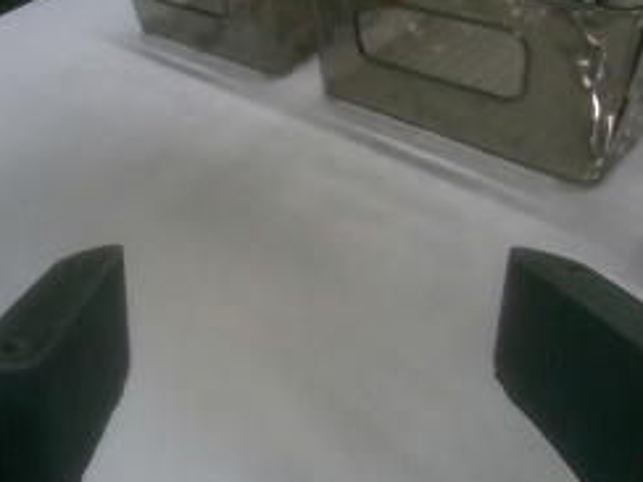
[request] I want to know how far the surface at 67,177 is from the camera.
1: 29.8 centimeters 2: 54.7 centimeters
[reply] 1
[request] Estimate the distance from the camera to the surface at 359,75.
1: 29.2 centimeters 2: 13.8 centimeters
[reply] 1
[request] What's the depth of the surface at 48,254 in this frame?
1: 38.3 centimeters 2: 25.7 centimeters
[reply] 2
